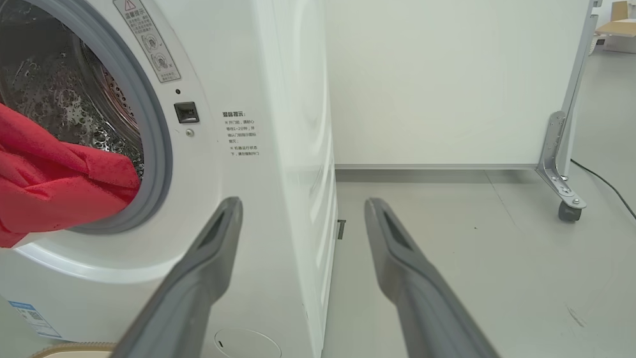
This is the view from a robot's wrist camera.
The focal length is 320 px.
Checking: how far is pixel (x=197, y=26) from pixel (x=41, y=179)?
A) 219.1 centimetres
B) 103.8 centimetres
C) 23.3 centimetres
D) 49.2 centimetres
C) 23.3 centimetres
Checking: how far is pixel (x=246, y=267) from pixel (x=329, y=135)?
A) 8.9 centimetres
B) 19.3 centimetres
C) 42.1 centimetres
C) 42.1 centimetres
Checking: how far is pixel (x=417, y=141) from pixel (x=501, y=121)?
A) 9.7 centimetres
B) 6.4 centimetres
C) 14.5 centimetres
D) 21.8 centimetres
D) 21.8 centimetres
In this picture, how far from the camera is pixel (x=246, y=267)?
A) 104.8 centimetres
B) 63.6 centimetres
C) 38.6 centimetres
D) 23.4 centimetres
C) 38.6 centimetres
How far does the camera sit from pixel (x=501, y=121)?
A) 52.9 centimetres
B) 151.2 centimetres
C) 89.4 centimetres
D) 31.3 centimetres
C) 89.4 centimetres
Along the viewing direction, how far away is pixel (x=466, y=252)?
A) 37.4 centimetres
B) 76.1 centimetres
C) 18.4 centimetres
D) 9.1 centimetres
B) 76.1 centimetres
